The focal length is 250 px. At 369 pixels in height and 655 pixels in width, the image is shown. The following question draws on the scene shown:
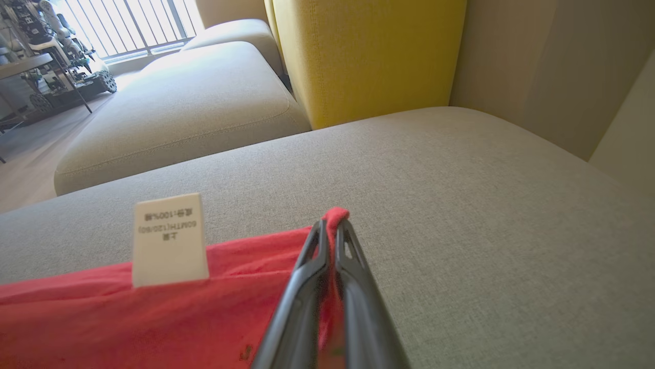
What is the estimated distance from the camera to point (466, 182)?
24.7 centimetres

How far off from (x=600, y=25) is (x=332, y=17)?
0.40 metres

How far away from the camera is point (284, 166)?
0.30m

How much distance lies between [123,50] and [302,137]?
403.7cm

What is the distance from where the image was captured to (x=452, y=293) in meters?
0.17

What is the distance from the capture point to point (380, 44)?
0.45m

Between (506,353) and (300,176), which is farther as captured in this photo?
(300,176)

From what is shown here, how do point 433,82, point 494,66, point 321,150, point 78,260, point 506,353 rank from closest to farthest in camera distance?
point 506,353
point 78,260
point 321,150
point 494,66
point 433,82

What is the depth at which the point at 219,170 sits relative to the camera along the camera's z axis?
0.31 meters

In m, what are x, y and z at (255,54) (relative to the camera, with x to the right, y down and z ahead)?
(-0.296, -0.616, 1.017)

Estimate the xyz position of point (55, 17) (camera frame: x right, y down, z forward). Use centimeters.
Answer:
(-219.7, -151.7, 185.6)

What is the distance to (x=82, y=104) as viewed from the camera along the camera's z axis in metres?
2.14

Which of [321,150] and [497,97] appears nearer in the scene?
[321,150]

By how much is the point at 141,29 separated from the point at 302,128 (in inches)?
146.19

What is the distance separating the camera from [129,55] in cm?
301.2

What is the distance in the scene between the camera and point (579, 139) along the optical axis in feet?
1.58

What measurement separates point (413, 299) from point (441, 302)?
0.02 meters

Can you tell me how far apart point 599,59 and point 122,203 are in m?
0.71

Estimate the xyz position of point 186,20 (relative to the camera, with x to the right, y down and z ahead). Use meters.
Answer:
(-1.719, -2.245, 2.974)

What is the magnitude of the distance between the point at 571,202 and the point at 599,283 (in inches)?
3.34

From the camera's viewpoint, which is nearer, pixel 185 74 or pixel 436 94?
pixel 436 94

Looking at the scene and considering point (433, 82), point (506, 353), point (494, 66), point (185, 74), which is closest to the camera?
point (506, 353)

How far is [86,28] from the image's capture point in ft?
9.08
